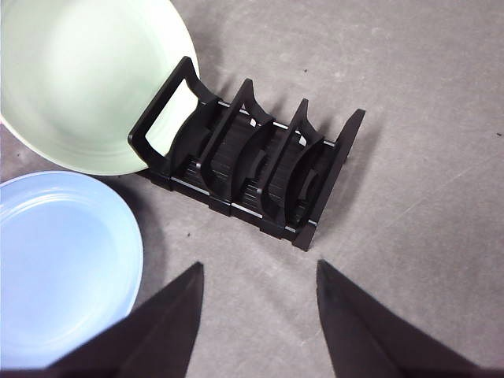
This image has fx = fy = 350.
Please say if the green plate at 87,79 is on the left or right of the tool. It's left for the green plate at 87,79.
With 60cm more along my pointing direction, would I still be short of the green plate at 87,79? No.
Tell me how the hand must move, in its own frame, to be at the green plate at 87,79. You'd move 16.1cm to the left, 4.6cm up and 24.7cm forward.
